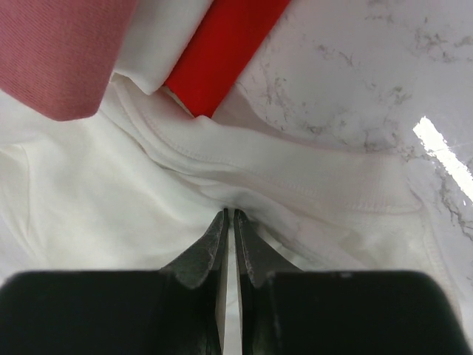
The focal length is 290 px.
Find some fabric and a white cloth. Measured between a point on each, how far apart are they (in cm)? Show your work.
Fabric: at (233, 27), depth ≈ 10.8 cm
White cloth: at (163, 25), depth ≈ 9.8 cm
Gap across the image ≈ 2.4 cm
Depth gap = 10.8 - 9.8 = 1.0 cm
Distance = sqrt(gap across the image^2 + depth gap^2) = sqrt(2.4^2 + 1.0^2) = 2.6 cm
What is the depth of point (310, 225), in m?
0.13
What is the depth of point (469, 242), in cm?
11.3
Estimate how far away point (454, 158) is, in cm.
10.7
